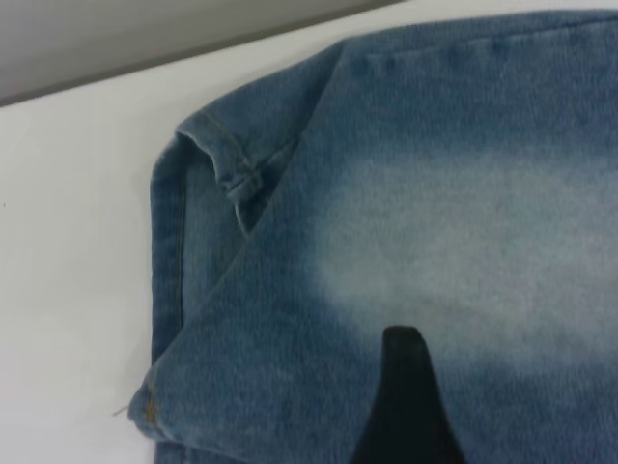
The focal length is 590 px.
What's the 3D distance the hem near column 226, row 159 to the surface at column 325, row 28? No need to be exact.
About 0.10 m.
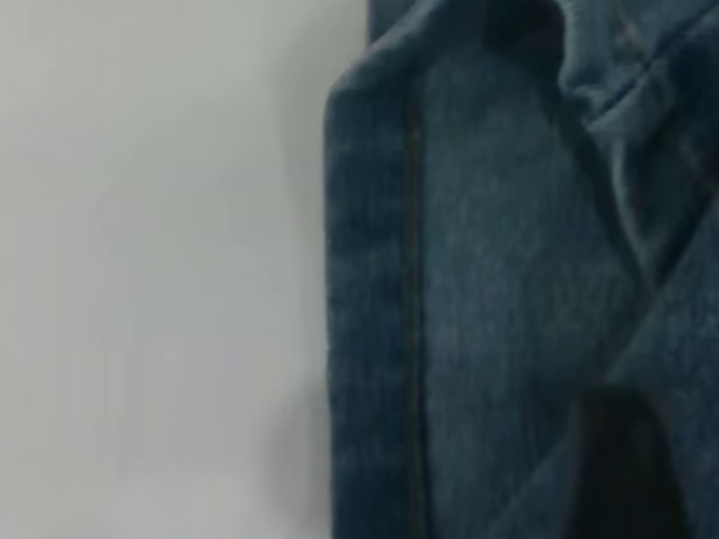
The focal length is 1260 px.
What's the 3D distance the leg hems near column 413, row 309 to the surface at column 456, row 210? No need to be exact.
About 0.02 m.
